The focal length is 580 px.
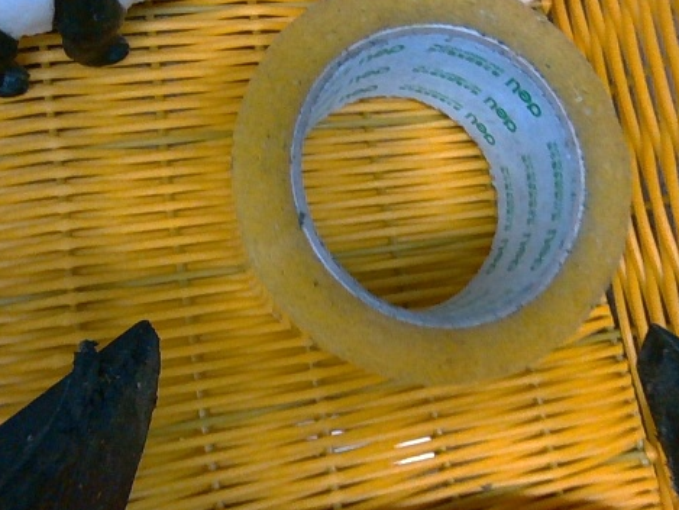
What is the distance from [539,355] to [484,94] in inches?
3.15

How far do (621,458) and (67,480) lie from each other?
19.1cm

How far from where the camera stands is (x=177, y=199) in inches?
7.31

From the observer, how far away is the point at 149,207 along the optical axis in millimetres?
181

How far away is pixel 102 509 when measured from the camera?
0.082 meters

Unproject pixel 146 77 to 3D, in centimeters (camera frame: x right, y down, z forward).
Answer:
(-6.2, -5.8, 18.5)

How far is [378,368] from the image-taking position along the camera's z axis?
14.0cm

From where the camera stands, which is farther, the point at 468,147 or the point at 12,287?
the point at 468,147

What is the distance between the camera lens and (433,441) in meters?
0.190

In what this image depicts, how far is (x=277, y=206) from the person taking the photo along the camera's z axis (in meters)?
0.139

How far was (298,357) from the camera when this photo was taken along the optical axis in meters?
0.184

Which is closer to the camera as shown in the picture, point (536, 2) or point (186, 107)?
point (186, 107)

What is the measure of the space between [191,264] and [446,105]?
99 millimetres

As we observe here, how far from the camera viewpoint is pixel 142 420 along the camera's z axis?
0.304 feet

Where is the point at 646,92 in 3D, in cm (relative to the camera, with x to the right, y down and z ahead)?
(10.5, -5.6, 19.5)

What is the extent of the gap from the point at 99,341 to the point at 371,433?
8.9cm

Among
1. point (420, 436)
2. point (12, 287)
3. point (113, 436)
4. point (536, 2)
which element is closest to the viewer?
point (113, 436)

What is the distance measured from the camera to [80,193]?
17.6 centimetres

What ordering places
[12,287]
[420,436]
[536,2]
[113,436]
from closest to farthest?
1. [113,436]
2. [12,287]
3. [420,436]
4. [536,2]

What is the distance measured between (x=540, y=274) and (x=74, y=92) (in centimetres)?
15.0

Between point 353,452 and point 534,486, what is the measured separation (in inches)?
2.52

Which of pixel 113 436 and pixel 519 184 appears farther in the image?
pixel 519 184

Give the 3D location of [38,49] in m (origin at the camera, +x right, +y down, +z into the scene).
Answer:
(-0.094, -0.064, 0.178)
